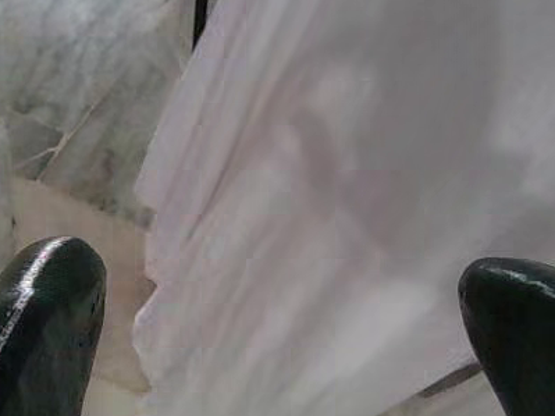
camera proximity pixel (x=0, y=11) vs pixel (x=85, y=354): pixel (x=85, y=354)
camera proximity pixel (x=77, y=70) vs pixel (x=66, y=283): pixel (x=66, y=283)
pixel (x=67, y=258) z-depth: 3.4 inches
est. distance pixel (x=0, y=11) to pixel (x=525, y=316): 41.0 inches
